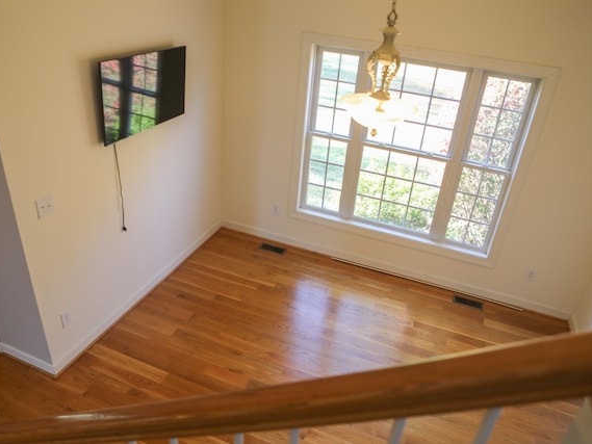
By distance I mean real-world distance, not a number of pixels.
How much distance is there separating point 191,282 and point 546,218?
10.4 feet

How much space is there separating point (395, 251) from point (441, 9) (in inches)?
86.3

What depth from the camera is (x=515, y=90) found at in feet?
12.0

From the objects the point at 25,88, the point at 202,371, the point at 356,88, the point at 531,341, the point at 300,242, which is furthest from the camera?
the point at 300,242

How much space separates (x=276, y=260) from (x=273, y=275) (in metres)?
0.26

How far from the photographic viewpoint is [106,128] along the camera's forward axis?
3024 millimetres

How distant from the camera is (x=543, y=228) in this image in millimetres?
3866

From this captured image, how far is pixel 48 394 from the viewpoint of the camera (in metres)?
3.04

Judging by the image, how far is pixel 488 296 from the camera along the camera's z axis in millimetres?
4327

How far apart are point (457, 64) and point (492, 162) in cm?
93

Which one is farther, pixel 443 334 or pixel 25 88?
pixel 443 334

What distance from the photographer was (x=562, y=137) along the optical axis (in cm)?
353

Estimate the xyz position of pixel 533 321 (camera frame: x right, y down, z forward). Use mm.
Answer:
(2144, 903, 4093)

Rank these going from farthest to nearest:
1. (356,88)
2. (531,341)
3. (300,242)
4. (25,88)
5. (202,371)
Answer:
(300,242) > (356,88) > (202,371) > (25,88) > (531,341)

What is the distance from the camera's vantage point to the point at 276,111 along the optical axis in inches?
171

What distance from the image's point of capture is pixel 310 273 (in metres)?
4.51

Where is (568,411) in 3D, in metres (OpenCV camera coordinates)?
(1.93, 1.34, 3.20)

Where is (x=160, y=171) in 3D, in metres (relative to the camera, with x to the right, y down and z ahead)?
(-1.15, -0.43, 3.84)

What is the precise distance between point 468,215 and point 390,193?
0.75 metres

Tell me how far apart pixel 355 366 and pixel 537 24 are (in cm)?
286

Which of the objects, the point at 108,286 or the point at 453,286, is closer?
the point at 108,286

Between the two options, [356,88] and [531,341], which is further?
[356,88]

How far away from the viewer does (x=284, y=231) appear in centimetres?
492
